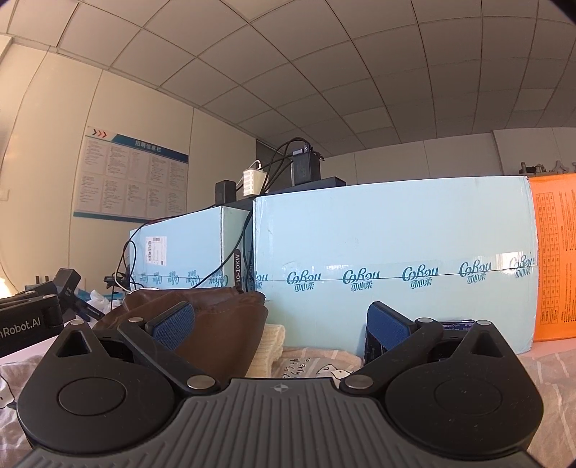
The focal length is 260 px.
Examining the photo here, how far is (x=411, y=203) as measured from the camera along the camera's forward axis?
34.8cm

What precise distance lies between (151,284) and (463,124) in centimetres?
401.7

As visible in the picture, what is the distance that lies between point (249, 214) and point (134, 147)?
2156 mm

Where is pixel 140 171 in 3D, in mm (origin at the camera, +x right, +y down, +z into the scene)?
(-1248, -620, 2162)

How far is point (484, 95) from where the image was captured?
2090 millimetres

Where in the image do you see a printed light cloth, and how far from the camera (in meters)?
(313,363), 0.338 meters

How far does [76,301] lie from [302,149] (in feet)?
2.03

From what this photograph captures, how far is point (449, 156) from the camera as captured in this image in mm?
3264

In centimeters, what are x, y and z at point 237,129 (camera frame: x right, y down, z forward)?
(-54.6, -144.7, 330.9)

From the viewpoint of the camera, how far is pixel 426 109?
2659 millimetres

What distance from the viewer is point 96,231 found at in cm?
179.0

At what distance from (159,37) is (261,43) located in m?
0.85

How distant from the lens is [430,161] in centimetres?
343.3

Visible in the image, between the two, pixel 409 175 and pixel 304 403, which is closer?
pixel 304 403

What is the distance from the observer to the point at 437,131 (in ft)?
10.37

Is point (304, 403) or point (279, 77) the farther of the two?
point (279, 77)

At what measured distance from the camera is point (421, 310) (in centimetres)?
32.8

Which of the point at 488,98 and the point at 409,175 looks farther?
the point at 409,175

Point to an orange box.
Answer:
(556, 252)
